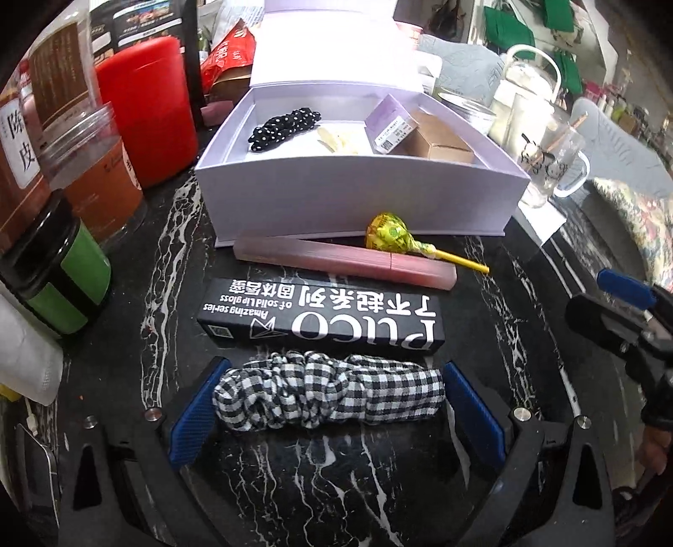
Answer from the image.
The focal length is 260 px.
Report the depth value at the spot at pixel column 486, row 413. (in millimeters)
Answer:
Close to 68 mm.
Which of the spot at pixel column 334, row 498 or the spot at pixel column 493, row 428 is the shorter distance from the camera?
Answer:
Closer: the spot at pixel column 493, row 428
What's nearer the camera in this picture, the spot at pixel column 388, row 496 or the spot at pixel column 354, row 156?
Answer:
The spot at pixel column 388, row 496 is in front.
